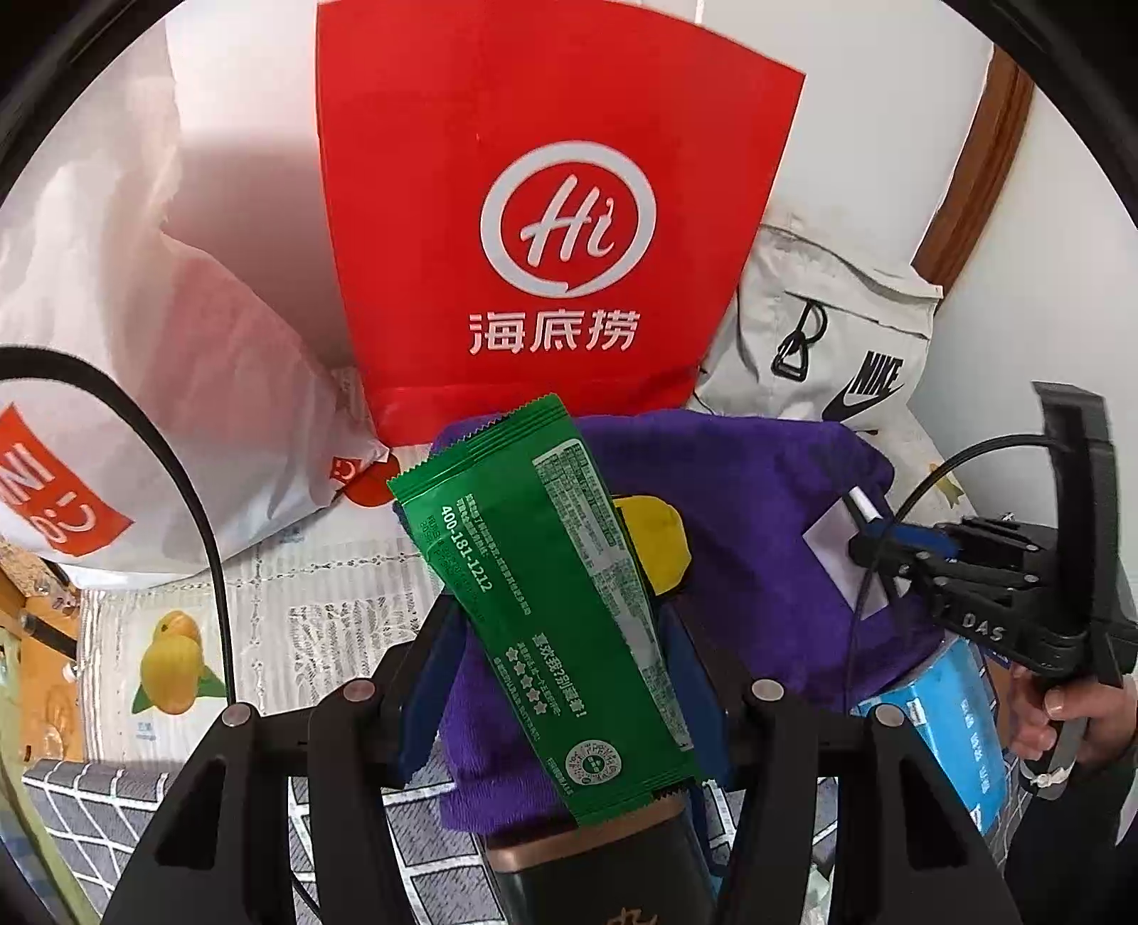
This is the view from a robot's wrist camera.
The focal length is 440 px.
**Question:** How wide do my fingers need to spread to hold the green sachet?
**Answer:** 4.6 cm

**Question:** Which is at a greater distance from the camera, the green sachet or the red paper bag seen at x=547, y=181?
**Answer:** The red paper bag

**Question:** how far away is the red paper bag seen at x=547, y=181 from the purple towel seen at x=748, y=483
**Answer:** 24.6 cm

